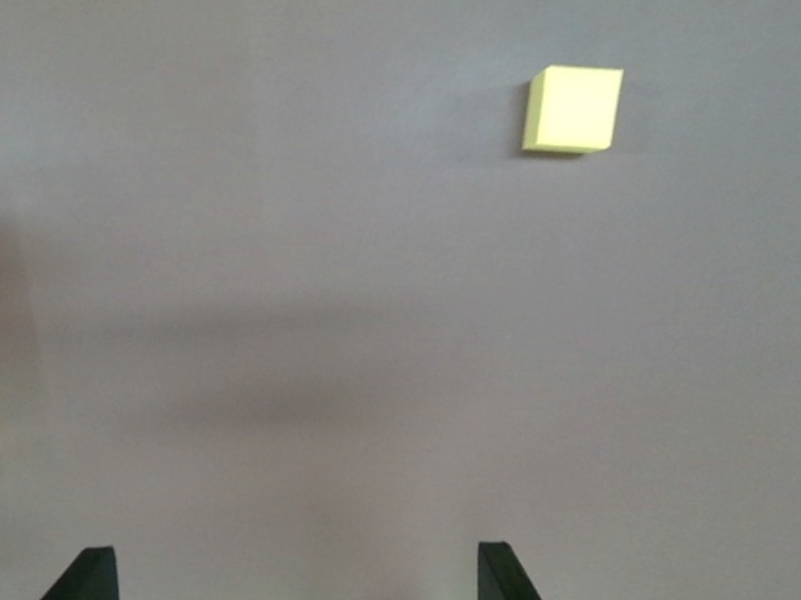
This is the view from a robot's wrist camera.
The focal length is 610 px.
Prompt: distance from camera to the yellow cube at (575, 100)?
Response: Roughly 50.7 cm from the viewpoint.

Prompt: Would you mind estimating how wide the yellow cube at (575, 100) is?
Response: Best guess: 7.0 cm.

